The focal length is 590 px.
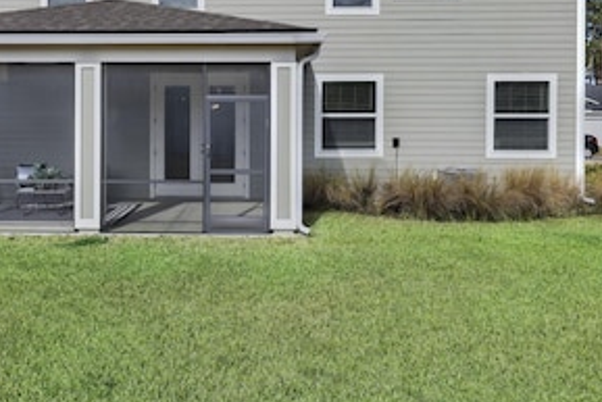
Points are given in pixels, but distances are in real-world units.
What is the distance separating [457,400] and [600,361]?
57.2 inches

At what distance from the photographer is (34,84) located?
11.5 m

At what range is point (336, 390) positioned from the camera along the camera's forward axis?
4.10 m

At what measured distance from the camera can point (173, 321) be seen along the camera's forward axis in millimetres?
5281

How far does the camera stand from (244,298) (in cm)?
602

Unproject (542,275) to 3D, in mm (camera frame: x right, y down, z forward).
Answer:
(2697, 803, 7169)

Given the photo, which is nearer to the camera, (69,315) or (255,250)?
(69,315)

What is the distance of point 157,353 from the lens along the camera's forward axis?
4.57 metres

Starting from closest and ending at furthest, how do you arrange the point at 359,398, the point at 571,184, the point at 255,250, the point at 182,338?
the point at 359,398, the point at 182,338, the point at 255,250, the point at 571,184

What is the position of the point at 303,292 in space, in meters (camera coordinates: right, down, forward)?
(-0.01, 0.91, 6.29)

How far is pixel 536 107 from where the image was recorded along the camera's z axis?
12.2 meters

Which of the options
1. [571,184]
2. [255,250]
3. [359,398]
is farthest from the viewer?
[571,184]

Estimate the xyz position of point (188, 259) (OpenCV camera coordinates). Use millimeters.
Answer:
(-1441, 709, 7500)

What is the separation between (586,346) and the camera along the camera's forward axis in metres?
5.06

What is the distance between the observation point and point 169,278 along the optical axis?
21.8 ft

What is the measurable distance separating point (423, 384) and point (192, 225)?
5870 millimetres

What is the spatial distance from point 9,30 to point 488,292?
726cm

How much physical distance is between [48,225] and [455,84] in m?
8.11

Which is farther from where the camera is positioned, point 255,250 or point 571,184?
point 571,184

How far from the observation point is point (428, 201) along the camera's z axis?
10.5 metres

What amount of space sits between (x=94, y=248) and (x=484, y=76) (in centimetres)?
829

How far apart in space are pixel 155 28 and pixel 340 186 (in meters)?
4.59

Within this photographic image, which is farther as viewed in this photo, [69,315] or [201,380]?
[69,315]
